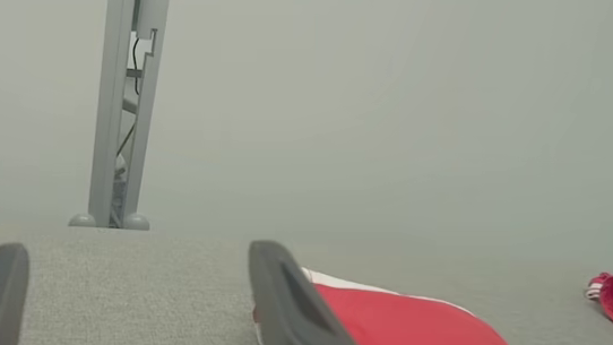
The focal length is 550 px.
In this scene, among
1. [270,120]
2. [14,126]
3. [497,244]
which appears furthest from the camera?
[497,244]

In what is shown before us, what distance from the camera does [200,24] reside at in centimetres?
72.3

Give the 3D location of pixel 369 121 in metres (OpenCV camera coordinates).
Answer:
(0.084, -0.071, 0.853)

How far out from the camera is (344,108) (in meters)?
0.832

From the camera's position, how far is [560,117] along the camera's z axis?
954mm

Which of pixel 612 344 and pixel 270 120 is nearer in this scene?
pixel 612 344

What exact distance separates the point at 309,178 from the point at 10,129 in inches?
17.00

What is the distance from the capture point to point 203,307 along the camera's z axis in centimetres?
36.0

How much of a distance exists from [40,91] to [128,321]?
455mm

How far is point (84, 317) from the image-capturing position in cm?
31.4

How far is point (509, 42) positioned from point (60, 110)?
62.6 centimetres

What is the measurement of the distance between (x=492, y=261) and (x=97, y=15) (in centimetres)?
52.1

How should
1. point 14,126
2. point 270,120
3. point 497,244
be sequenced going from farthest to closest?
point 497,244 → point 270,120 → point 14,126

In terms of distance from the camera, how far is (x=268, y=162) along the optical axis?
32.35 inches

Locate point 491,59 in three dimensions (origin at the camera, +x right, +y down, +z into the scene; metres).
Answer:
(0.248, -0.155, 0.881)

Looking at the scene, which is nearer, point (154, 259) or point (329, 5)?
point (154, 259)

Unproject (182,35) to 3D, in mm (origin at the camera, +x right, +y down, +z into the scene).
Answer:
(-158, -179, 720)

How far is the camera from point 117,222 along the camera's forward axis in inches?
30.66

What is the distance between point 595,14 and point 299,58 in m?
0.424

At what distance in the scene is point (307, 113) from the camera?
0.816m

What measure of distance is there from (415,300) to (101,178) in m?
0.517

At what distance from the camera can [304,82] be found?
2.622 ft
